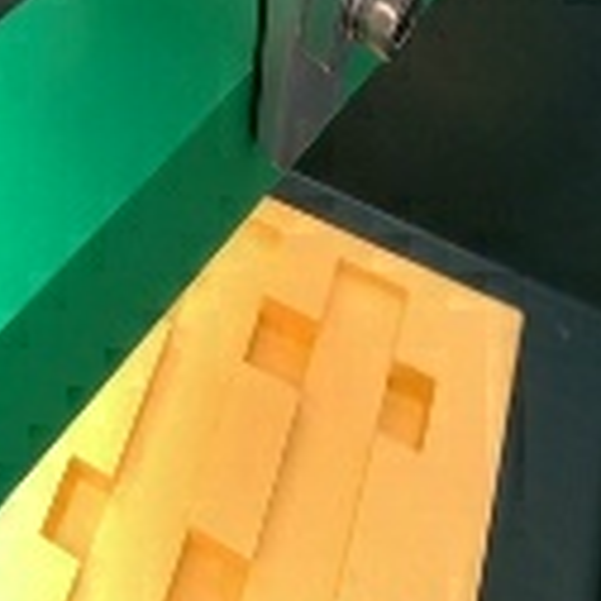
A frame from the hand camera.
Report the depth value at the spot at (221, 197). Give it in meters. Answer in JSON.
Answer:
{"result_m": 0.133}
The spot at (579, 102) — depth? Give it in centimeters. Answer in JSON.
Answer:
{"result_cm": 40.9}
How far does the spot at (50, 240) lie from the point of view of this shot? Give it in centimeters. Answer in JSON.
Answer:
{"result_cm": 9.9}
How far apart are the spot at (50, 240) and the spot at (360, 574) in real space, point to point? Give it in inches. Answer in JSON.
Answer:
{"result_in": 11.3}
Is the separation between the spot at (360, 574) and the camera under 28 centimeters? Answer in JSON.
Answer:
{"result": false}
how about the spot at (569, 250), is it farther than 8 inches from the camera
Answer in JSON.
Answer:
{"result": true}
